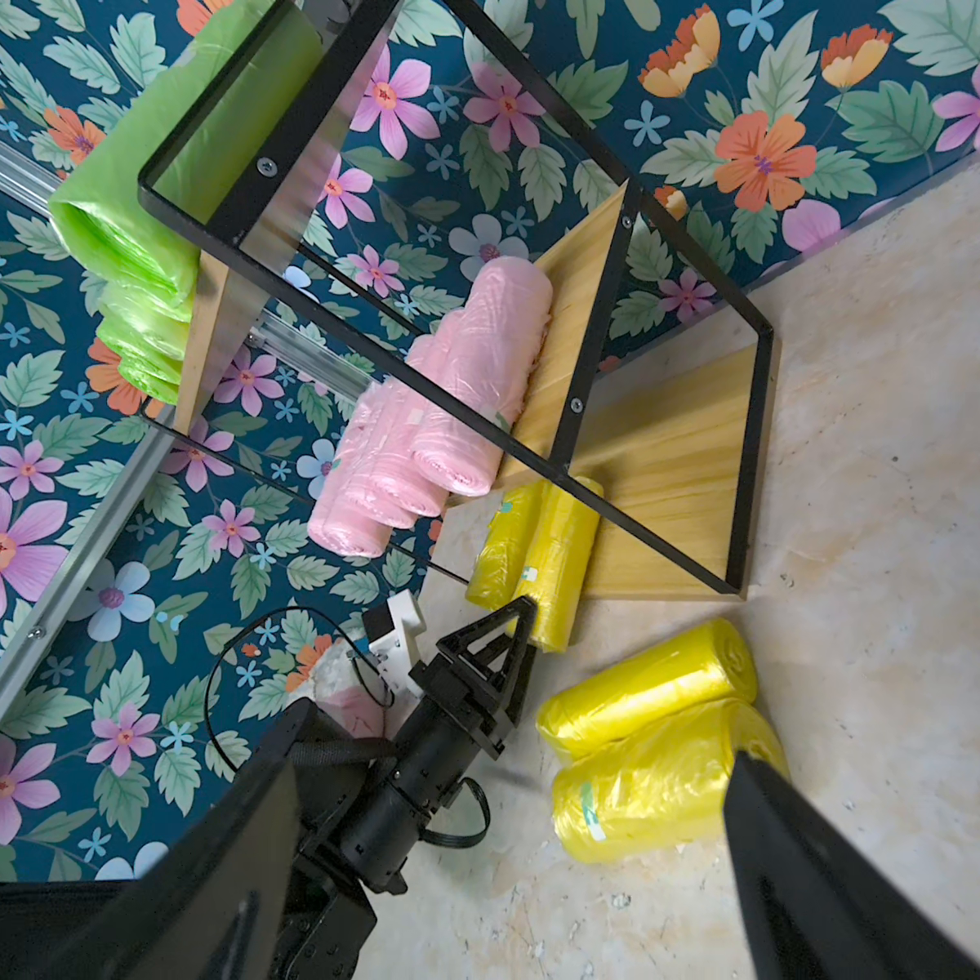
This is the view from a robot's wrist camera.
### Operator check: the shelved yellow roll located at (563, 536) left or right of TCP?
right

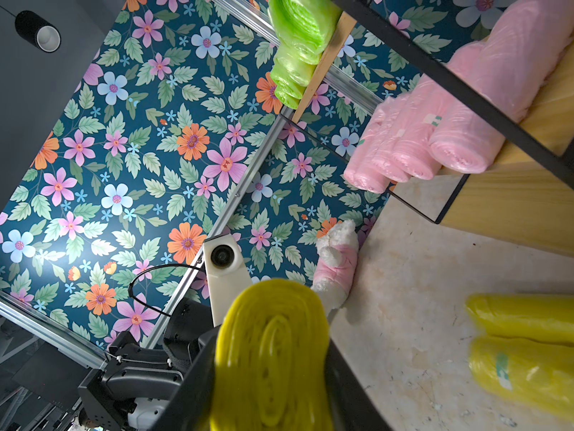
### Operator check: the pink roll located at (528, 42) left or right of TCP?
right

